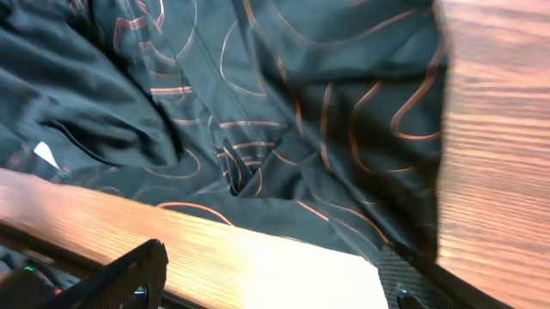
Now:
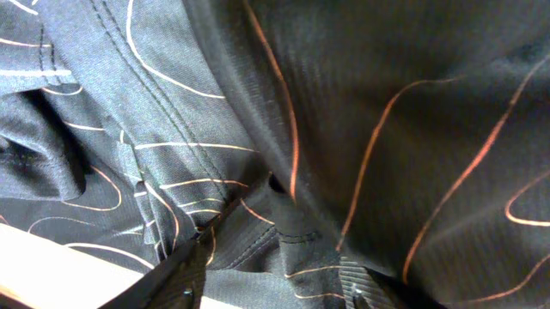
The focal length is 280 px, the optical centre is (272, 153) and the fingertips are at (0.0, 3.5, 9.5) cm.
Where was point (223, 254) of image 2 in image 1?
[266, 184]
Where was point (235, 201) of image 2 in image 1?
[270, 153]
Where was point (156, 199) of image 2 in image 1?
[229, 156]
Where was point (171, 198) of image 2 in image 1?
[238, 154]
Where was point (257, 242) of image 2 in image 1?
[285, 175]
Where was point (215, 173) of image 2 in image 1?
[260, 138]
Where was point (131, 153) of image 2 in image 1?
[209, 133]
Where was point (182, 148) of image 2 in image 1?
[244, 124]
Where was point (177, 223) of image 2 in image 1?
[240, 172]
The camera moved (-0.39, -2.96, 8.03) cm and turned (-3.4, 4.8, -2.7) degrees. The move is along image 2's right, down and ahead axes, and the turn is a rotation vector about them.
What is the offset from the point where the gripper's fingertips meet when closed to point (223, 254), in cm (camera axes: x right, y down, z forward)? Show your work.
In image 1: (266, 184)
Lens distortion: small
With the camera's turn undone = (266, 184) rotated by (3.4, -4.8, 2.7) degrees = (241, 167)
Parallax in y = 167 − 254 = -87 px
Pixels from centre = 167 − 153 = 14 px
Depth = (focal length × move down − pixels from centre × move ahead) / parallax = (280 × (-2.96) − 14 × 8.03) / (-87) = (-828.8 − 112.42) / (-87) = -941.22 / (-87) = 10.8 cm
Right of the camera = (x − centre x) × depth / focal length = (223 − 272) × 10.8 / 280 = -1.9 cm
Down from the camera = (y − centre y) × depth / focal length = (254 − 153) × 10.8 / 280 = 3.9 cm
Offset = (right, down, depth) − fingertips = (-1.9, 3.9, 10.8) − (0.0, 3.5, 9.5) = (-1.9, 0.4, 1.3) cm
Would the fingertips close on that exact spot? maybe
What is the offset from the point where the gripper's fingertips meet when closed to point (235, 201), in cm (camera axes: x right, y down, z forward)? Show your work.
In image 1: (270, 153)
Lens distortion: small
With the camera's turn undone = (270, 153) rotated by (3.4, -4.8, 2.7) degrees = (247, 136)
Parallax in y = 136 − 201 = -65 px
Pixels from centre = 136 − 153 = -17 px
Depth = (focal length × move down − pixels from centre × move ahead) / parallax = (280 × (-2.96) − (-17) × 8.03) / (-65) = (-828.8 − (-136.51)) / (-65) = -692.29 / (-65) = 10.7 cm
Right of the camera = (x − centre x) × depth / focal length = (235 − 272) × 10.7 / 280 = -1.4 cm
Down from the camera = (y − centre y) × depth / focal length = (201 − 153) × 10.7 / 280 = 1.8 cm
Offset = (right, down, depth) − fingertips = (-1.4, 1.8, 10.7) − (0.0, 3.5, 9.5) = (-1.4, -1.7, 1.2) cm
Would the fingertips close on that exact spot? no
